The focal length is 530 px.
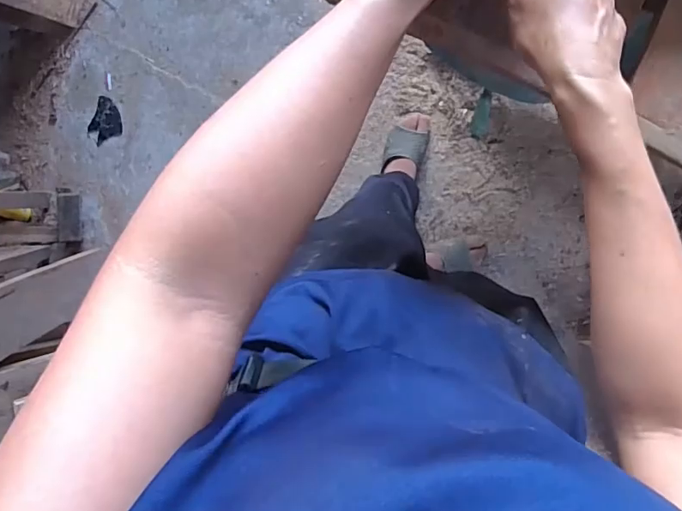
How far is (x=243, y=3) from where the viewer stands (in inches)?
47.96

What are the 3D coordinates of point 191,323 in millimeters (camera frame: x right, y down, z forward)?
(-58, 25, 197)

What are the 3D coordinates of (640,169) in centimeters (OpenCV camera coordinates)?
(16.1, -4.9, 25.2)

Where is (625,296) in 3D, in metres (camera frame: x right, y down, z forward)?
(0.150, 0.022, 0.252)

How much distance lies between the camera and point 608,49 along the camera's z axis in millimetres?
260

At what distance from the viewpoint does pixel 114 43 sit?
4.184ft

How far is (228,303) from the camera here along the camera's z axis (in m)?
0.213

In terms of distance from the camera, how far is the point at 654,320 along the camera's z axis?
242 mm

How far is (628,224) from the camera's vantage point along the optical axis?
0.250 meters

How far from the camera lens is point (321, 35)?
241 mm

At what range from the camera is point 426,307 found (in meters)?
0.370

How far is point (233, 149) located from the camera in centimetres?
20.9
